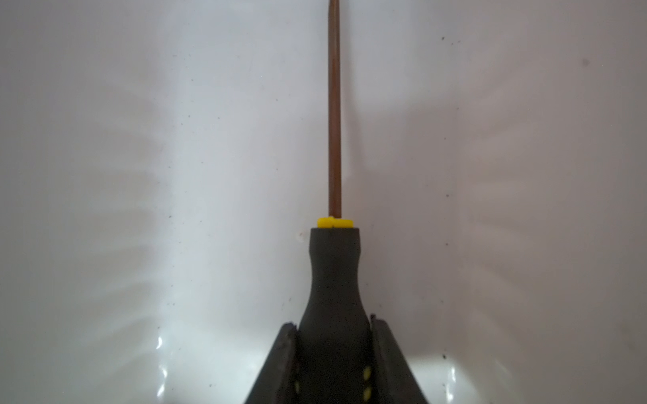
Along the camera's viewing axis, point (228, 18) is twelve centimetres out.
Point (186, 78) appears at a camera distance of twelve centimetres.
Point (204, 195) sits thirteen centimetres from the camera.
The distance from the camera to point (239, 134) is twelve centimetres.
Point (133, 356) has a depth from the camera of twelve centimetres.
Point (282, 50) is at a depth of twelve centimetres.
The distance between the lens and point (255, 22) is twelve centimetres.
